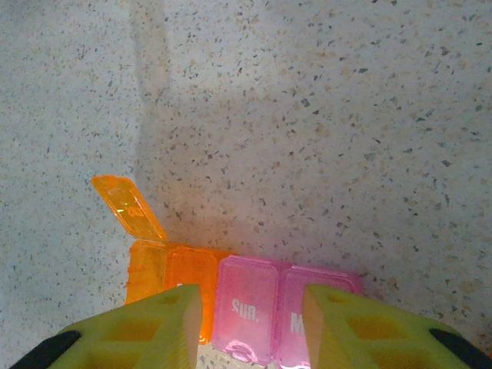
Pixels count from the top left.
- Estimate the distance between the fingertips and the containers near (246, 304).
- 0.027m
